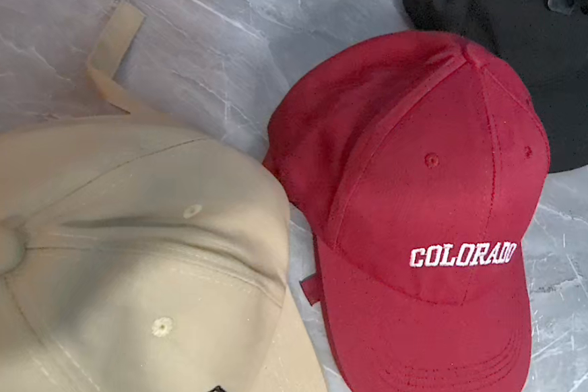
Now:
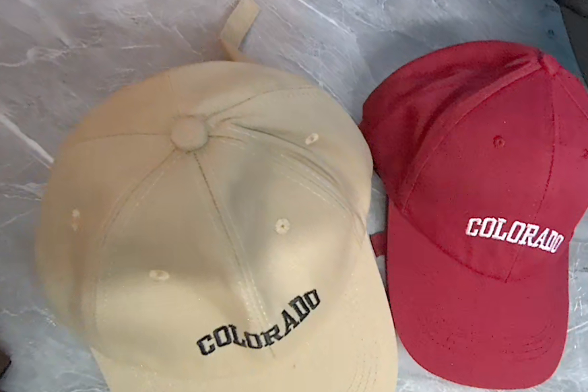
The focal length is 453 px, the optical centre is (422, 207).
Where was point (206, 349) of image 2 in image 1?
out of view
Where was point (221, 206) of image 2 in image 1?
[53, 342]
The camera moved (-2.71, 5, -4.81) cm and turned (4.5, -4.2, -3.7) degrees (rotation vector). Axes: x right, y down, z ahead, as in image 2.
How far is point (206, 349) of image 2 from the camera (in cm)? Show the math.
Match in image 1: out of view, so can't triangulate
Depth ≈ 26.1 cm
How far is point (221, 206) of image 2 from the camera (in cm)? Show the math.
Match in image 1: (53, 342)
Lens distortion: small, but non-square pixels can throw off triangulation
Depth ≈ 21.4 cm
